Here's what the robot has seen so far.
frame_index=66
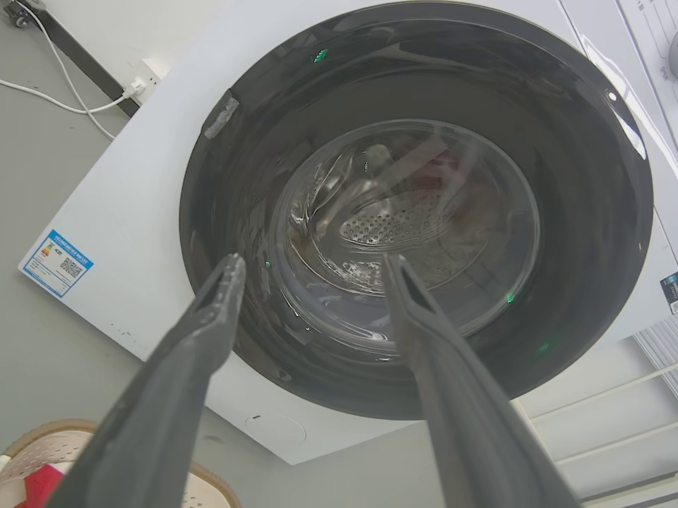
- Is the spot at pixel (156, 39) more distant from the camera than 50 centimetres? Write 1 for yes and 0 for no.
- 1
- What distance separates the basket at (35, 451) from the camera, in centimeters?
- Estimated at 34.2 centimetres.
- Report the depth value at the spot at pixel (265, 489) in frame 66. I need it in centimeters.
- Close to 65.0 centimetres.
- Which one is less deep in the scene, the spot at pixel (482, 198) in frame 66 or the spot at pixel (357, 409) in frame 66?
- the spot at pixel (482, 198) in frame 66
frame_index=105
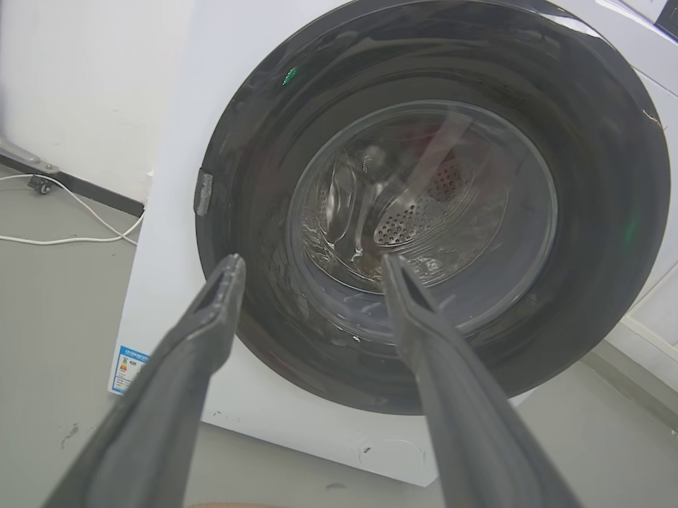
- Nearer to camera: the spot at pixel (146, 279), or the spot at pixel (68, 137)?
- The spot at pixel (146, 279) is closer to the camera.
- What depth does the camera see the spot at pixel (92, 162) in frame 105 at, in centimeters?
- About 100.6 centimetres from the camera.
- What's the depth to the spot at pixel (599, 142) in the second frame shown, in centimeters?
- Estimated at 33.4 centimetres.
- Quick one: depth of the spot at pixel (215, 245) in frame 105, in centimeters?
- Somewhere near 38.5 centimetres.
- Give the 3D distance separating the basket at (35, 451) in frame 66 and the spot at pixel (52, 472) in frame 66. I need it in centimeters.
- About 5.1 centimetres apart.
